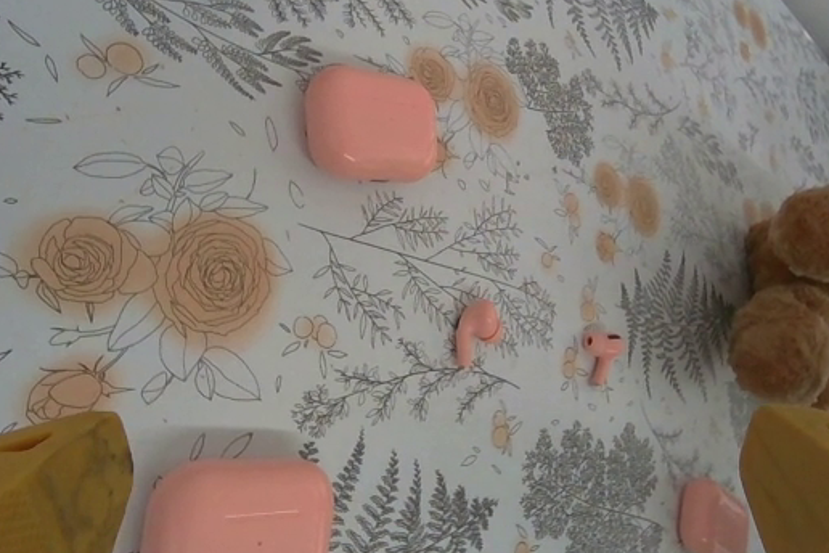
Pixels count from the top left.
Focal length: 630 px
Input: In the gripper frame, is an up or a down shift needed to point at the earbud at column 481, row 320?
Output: Down.
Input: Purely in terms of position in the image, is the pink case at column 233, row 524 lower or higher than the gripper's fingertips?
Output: Lower.
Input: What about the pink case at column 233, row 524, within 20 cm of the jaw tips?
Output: Yep.
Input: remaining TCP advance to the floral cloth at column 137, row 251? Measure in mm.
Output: Approximately 103 mm.
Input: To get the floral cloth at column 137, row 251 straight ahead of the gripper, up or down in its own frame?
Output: Down.
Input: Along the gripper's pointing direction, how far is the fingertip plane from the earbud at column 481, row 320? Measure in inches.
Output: Approximately 6.4 in.
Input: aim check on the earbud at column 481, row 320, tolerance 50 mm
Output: Nope.
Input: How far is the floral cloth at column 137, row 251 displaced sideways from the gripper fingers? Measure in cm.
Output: 9.3 cm left.
